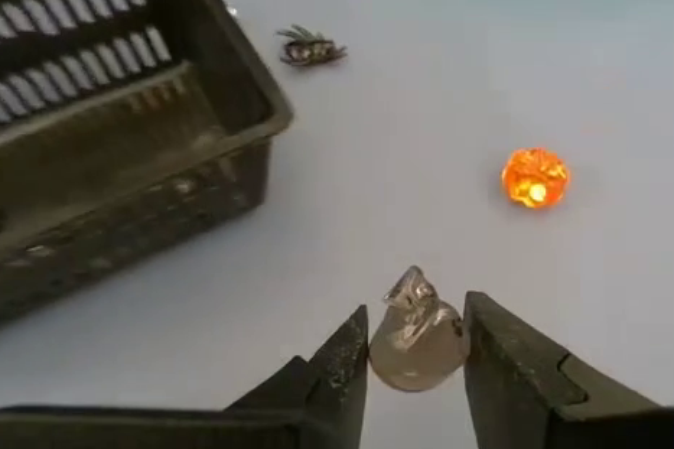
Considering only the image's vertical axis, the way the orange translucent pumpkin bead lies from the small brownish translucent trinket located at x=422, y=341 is up.
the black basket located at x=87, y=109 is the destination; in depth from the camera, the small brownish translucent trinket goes farther
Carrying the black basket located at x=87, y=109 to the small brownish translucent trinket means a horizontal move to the right in the frame.
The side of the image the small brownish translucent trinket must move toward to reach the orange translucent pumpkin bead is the right.
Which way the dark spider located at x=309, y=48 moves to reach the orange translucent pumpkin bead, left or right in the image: right.
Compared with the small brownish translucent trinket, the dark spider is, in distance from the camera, farther.
